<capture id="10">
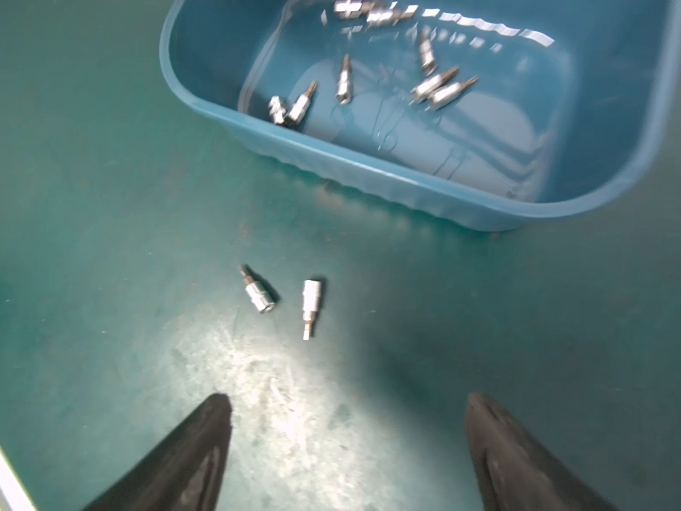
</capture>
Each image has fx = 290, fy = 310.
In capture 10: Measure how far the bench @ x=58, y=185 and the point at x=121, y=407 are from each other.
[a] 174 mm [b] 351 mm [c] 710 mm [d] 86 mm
[a]
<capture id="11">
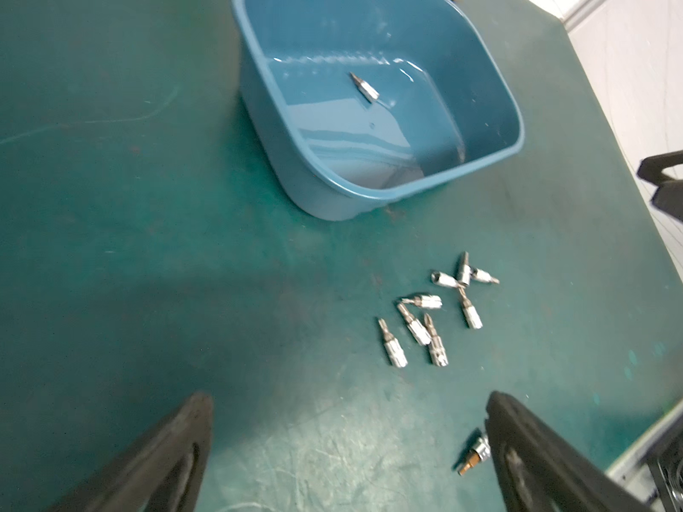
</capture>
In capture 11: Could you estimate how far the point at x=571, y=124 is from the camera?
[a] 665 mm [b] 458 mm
[b]
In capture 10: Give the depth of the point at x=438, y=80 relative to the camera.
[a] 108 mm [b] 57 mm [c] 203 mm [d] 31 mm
[c]
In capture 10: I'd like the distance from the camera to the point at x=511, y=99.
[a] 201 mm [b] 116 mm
[a]
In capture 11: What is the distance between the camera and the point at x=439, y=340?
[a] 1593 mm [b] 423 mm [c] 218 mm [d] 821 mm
[c]
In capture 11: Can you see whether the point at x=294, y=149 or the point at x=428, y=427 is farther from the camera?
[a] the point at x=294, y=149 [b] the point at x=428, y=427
[b]
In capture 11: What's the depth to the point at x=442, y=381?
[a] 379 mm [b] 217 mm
[b]
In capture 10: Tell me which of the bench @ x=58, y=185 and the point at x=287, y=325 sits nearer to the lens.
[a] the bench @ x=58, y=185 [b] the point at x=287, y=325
[b]
